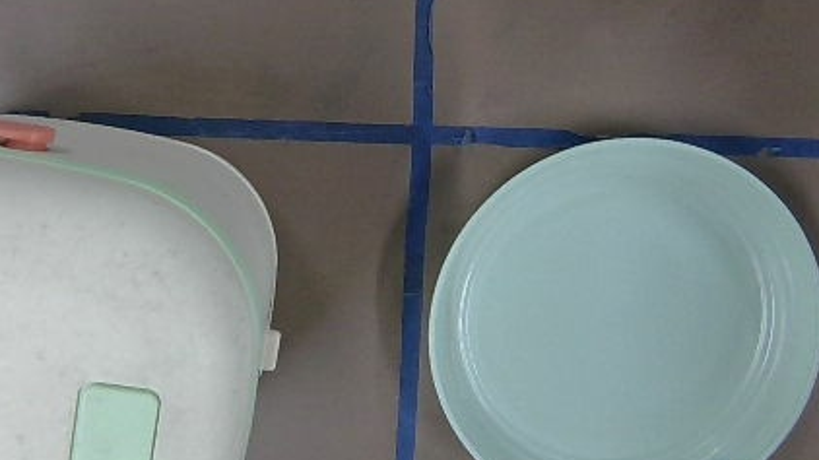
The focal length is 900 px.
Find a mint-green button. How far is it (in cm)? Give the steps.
Position in the image: (117, 416)
Edge pixels: (73, 445), (152, 456)
Apparent size = sqrt((152 - 73)^2 + (456 - 445)^2) = 80 px
Actual size ≈ 2.5 cm
Distance from the camera = focal length * actual size / apparent size = 900 * 2.5 / 80 = 28.1 cm
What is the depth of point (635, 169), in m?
0.45
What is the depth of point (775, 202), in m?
0.45
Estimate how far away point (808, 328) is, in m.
0.46
